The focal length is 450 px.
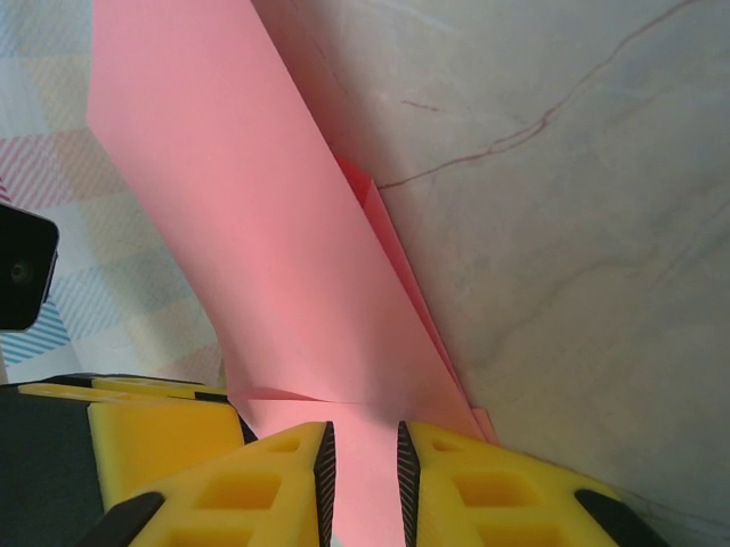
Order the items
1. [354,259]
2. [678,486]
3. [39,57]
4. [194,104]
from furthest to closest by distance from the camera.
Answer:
[39,57] → [194,104] → [354,259] → [678,486]

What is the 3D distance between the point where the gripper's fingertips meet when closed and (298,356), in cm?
3.2

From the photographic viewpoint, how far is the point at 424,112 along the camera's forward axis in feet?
0.211

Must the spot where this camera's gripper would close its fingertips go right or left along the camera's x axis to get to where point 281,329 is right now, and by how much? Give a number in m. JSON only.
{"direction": "left", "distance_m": 0.022}

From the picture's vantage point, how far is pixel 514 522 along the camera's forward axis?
2.25 inches

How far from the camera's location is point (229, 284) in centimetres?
13.0

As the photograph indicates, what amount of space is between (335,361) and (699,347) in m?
0.070

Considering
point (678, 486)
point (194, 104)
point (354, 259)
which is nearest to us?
point (678, 486)

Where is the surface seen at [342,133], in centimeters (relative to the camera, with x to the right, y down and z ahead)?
(-0.3, -2.5, 7.8)

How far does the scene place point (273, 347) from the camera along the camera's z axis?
0.124 metres

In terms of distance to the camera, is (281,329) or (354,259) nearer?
(354,259)

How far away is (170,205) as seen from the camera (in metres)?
0.140

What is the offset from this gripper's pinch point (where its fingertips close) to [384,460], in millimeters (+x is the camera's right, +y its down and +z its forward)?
(4, 8, 10)

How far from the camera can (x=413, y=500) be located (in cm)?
8.0

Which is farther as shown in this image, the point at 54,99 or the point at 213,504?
the point at 54,99

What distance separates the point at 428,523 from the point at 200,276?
10.7cm

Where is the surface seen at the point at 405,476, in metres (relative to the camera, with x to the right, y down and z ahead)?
(0.009, 0.039, 0.085)

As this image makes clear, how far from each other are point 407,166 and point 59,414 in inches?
4.14

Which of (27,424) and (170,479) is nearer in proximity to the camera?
(170,479)

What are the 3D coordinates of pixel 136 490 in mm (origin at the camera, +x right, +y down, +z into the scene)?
(-54, 53, 108)

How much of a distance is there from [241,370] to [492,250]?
4.20 inches

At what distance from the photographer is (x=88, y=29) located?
14.8 centimetres

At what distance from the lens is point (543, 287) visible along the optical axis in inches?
2.38

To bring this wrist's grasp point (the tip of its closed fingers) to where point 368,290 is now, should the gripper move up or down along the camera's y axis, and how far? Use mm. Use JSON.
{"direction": "up", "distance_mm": 32}

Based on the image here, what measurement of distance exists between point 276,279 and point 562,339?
69mm

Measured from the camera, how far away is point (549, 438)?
68mm

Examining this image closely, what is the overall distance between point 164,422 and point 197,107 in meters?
0.081
